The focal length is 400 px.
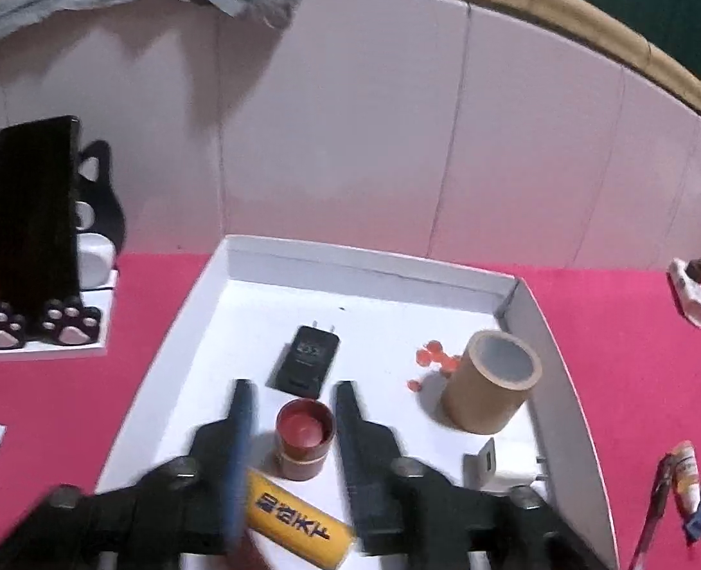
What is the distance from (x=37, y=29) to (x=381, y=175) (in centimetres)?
31.2

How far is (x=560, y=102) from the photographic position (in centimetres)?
29.6

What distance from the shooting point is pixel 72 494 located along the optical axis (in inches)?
2.16

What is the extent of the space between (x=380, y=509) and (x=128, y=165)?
0.310 meters

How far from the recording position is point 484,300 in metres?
0.324

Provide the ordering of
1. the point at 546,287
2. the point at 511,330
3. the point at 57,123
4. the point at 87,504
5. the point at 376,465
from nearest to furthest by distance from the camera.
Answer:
the point at 87,504 → the point at 376,465 → the point at 57,123 → the point at 511,330 → the point at 546,287

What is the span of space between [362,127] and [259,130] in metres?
0.080

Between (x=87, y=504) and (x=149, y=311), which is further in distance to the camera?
(x=149, y=311)

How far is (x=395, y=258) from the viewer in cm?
30.9

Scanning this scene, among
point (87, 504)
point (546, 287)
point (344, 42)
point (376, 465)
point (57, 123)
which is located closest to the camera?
point (87, 504)

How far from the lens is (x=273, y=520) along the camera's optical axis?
6.15 inches

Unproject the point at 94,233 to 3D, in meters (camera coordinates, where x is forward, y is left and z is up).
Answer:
(0.261, 0.198, 0.043)

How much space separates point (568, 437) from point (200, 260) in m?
0.319

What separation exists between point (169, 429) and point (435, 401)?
166 mm

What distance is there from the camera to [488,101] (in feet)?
0.953

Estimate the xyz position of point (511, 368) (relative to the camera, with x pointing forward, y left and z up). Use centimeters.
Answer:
(22.2, -9.8, -4.9)

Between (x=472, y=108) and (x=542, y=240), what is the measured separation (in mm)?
169

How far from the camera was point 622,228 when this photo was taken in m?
0.393

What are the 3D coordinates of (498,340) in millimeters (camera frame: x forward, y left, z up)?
(235, -94, -33)

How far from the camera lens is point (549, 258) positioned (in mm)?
404

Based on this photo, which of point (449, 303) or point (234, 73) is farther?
point (449, 303)

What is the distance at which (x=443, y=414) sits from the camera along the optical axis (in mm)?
240

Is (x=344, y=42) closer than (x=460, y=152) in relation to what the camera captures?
Yes
